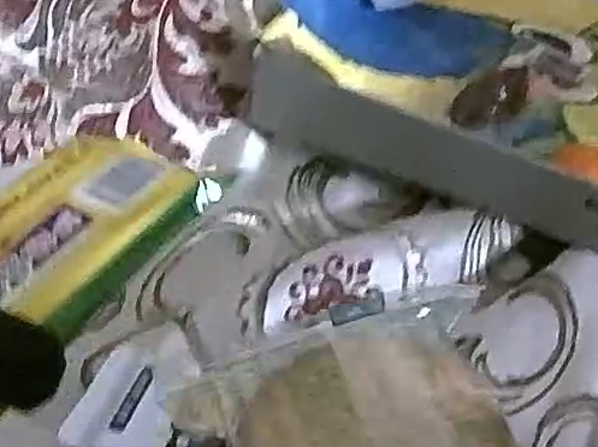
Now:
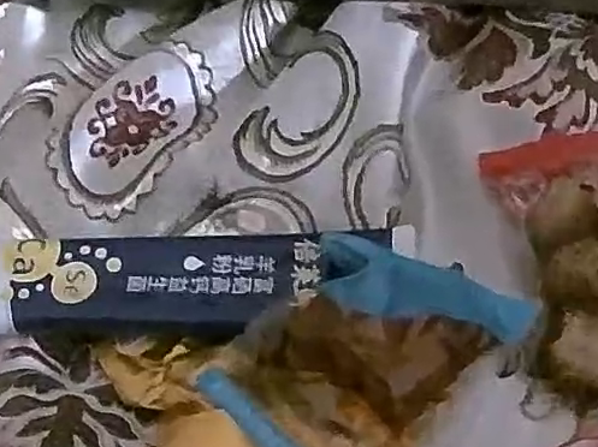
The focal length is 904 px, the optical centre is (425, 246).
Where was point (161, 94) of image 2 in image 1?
[371, 280]
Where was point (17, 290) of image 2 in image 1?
[176, 435]
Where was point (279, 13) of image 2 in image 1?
[506, 236]
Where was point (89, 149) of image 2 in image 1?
[285, 312]
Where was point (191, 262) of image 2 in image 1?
out of view
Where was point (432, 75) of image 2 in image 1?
out of view
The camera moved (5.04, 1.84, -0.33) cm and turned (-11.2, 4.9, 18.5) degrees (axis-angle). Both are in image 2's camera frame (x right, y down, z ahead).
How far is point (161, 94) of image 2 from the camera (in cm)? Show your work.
Same point in image 1: (371, 280)
Lens distortion: too large to triangulate
Depth ≈ 35.3 cm
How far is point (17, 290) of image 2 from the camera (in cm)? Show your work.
Same point in image 1: (176, 435)
Lens distortion: too large to triangulate
Depth ≈ 29.3 cm
